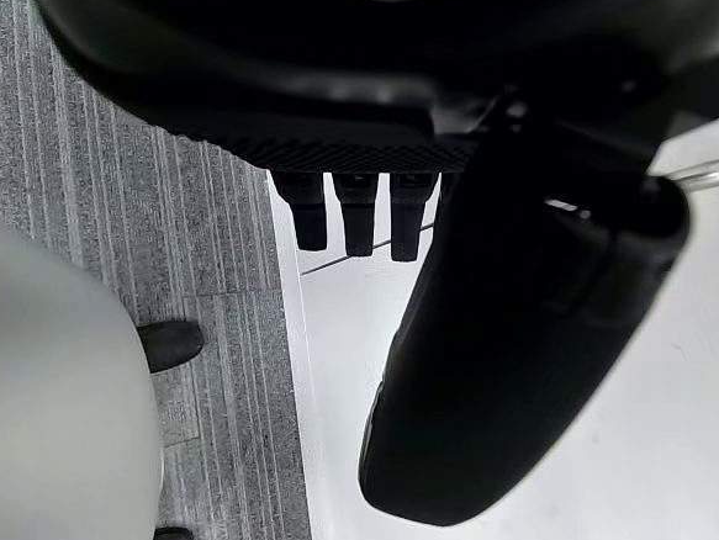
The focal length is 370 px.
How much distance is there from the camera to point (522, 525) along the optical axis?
0.782 ft

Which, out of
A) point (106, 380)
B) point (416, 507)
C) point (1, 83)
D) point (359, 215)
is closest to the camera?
point (416, 507)

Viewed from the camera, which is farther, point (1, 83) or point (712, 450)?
point (1, 83)

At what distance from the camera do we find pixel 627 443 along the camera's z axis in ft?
0.583

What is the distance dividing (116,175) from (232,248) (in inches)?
7.37

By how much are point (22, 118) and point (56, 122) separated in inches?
1.45

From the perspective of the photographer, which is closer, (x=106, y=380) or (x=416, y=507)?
(x=416, y=507)

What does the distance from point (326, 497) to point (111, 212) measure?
52.7cm

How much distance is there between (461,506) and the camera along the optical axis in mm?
68

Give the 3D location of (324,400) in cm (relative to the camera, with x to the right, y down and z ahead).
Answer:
(-4.8, 18.8, 53.0)

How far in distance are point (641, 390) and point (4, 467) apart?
10.69 inches

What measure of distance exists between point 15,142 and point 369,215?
2.013ft

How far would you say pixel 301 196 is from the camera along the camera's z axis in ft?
0.405

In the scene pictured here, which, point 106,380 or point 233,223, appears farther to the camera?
point 233,223

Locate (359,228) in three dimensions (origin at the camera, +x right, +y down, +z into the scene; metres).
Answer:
(0.000, -0.017, 0.150)

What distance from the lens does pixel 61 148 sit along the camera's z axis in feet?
1.778

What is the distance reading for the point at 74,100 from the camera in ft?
1.820

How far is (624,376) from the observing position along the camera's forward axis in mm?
177

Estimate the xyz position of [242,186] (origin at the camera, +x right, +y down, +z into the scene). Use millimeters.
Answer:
(-199, -143, 651)

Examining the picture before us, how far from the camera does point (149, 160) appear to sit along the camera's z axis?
591mm

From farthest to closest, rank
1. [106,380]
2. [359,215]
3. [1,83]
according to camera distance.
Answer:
1. [1,83]
2. [106,380]
3. [359,215]

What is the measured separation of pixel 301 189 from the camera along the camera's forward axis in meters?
0.119

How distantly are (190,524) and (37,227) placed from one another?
1.541 ft
